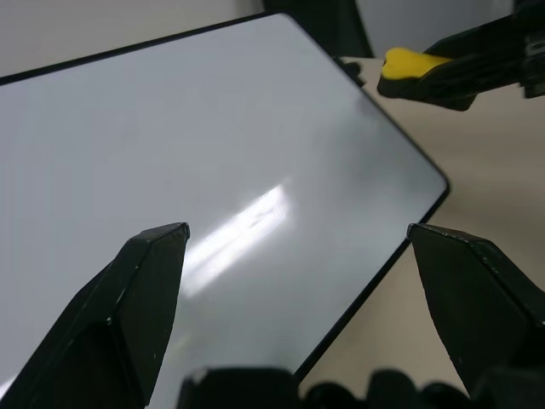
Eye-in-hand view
nearest to cam (the eraser at 413,65|point 510,267): point 510,267
depth to point 520,54 (meters): 0.171
depth of point 138,261 (meters): 0.069
camera-to-point 302,334 distance (meters): 0.150
the eraser at 413,65 to point 302,334 dist (meters): 0.184
point 476,70 camera distance (meters): 0.188
